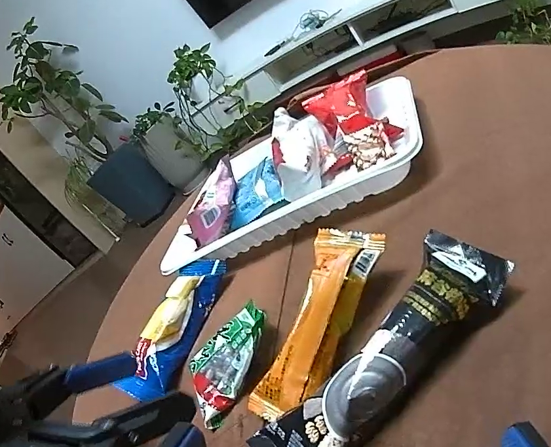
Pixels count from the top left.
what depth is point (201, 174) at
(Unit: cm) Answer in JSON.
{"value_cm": 259.0}
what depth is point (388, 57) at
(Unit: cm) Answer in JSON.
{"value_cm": 204.1}
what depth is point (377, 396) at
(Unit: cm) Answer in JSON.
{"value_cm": 15.5}
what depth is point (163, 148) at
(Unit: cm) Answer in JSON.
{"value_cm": 247.4}
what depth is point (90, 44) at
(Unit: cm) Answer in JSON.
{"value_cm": 235.0}
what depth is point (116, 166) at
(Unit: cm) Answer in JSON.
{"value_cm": 252.0}
